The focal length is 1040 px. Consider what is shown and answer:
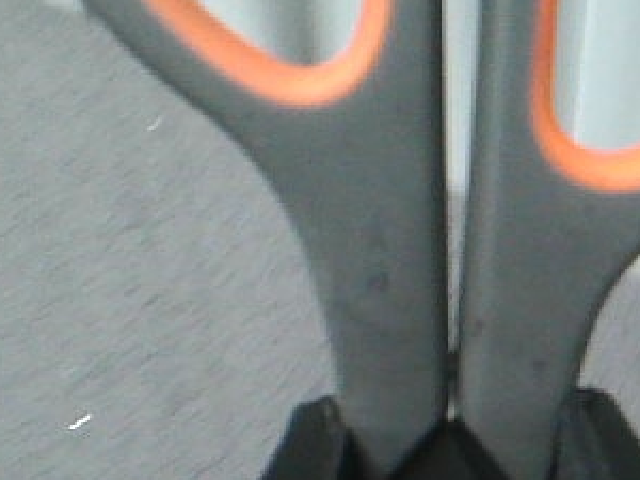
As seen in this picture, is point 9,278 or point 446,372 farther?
point 9,278

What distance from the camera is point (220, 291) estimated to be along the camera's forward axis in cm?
57.5

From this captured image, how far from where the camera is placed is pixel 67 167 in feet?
2.129

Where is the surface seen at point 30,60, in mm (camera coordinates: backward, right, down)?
(-721, -189, -119)

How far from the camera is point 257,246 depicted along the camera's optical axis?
595mm

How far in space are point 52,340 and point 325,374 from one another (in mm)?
142

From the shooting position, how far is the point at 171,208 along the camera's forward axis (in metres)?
0.620

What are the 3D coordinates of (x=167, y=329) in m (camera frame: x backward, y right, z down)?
(-0.560, -0.078, 0.046)

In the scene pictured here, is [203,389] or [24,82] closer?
[203,389]

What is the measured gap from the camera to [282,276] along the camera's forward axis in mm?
579

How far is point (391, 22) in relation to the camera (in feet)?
0.325

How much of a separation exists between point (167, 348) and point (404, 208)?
0.463m

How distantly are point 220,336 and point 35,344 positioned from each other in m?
0.093

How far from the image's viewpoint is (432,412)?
0.349 ft

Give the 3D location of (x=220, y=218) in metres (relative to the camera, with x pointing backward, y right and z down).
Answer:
(-0.612, -0.056, -0.012)

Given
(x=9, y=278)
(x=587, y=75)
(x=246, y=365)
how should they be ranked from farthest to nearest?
(x=9, y=278) > (x=246, y=365) > (x=587, y=75)

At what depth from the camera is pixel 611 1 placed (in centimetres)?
46.0

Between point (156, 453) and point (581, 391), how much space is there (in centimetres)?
42.4

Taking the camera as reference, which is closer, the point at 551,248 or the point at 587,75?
the point at 551,248

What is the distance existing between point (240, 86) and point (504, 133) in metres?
0.027

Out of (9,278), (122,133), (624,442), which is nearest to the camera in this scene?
(624,442)

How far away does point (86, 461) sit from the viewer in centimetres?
51.2
